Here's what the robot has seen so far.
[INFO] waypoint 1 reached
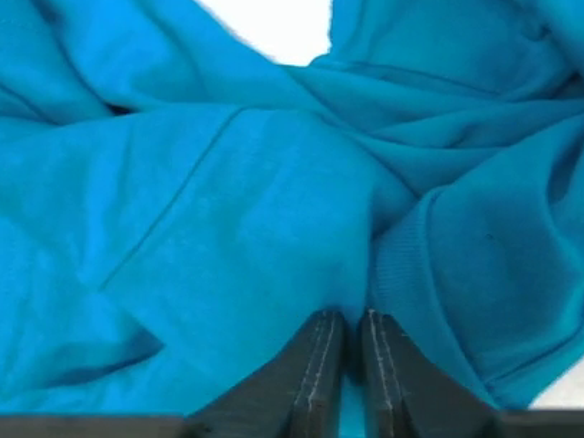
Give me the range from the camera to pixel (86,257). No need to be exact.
About 16cm from the camera.
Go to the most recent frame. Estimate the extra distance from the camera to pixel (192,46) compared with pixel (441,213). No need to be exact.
It's 3cm farther away.
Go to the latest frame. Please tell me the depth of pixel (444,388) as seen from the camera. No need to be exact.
Depth: 9cm.
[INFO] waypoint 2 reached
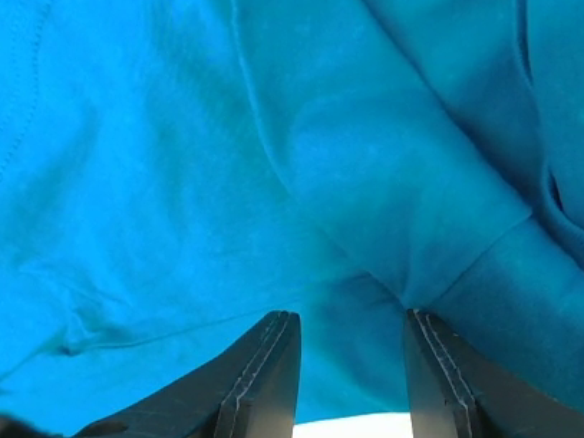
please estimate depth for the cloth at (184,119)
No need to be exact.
15cm or so.
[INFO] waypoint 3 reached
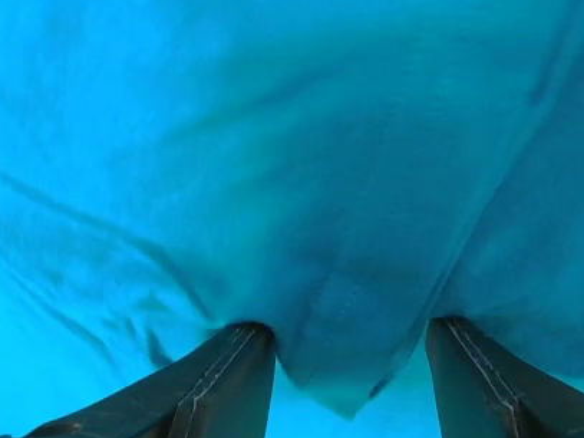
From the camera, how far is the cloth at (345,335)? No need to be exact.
About 13cm from the camera.
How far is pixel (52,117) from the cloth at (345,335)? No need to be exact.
My estimate is 8cm.
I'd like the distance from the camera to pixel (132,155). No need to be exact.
The depth is 13cm.
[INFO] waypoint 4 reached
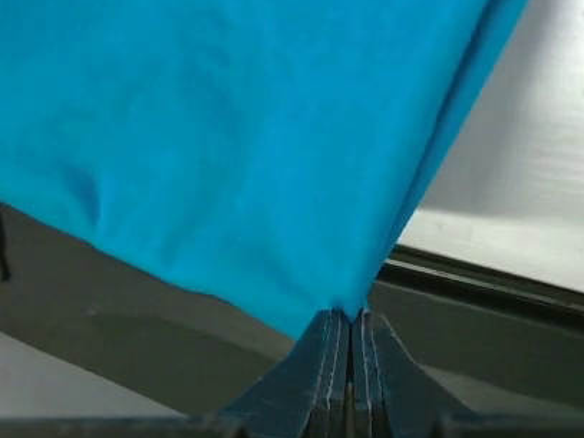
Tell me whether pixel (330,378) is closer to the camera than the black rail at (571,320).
Yes
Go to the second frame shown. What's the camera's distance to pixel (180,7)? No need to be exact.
The camera is 14cm from pixel (180,7).
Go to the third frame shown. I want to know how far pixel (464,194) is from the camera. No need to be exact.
About 11cm from the camera.
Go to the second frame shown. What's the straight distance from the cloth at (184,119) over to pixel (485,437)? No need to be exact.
My estimate is 11cm.
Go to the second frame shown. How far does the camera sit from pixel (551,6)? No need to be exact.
10cm, roughly.
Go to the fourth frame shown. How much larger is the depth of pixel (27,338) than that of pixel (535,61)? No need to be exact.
Pixel (27,338) is farther by 26cm.
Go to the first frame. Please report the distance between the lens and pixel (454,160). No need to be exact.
Maybe 15cm.
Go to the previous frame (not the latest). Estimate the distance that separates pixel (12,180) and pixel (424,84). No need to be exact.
I get 10cm.
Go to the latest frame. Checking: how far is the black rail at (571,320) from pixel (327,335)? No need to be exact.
Roughly 14cm in a straight line.
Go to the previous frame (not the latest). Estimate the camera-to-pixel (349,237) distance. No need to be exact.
Close to 12cm.
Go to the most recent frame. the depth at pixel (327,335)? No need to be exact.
It's roughly 12cm from the lens.
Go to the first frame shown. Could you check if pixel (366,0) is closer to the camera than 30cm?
Yes
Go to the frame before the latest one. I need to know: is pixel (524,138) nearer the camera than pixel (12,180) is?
Yes
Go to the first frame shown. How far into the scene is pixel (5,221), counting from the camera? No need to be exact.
Its depth is about 18cm.
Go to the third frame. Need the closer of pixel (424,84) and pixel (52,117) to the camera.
The closer one is pixel (424,84).
